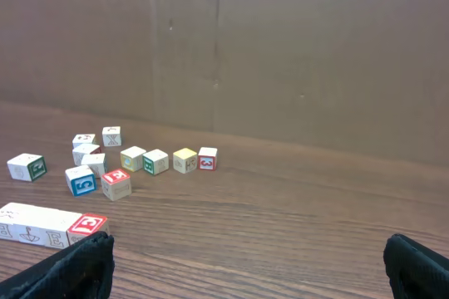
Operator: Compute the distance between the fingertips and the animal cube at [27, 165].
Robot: About 44.7 cm from the animal cube at [27, 165].
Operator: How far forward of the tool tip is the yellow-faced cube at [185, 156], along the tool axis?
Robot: That'd be 33.9 cm.
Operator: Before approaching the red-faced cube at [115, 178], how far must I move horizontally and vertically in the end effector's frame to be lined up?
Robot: Shift 20.1 cm left and 12.6 cm down.
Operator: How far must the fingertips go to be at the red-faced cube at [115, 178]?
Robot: The gap is 34.7 cm.
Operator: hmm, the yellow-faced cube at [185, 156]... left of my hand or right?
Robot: Left, judging by the image.
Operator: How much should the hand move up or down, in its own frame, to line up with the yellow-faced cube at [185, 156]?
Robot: Move the gripper 13.2 cm down.
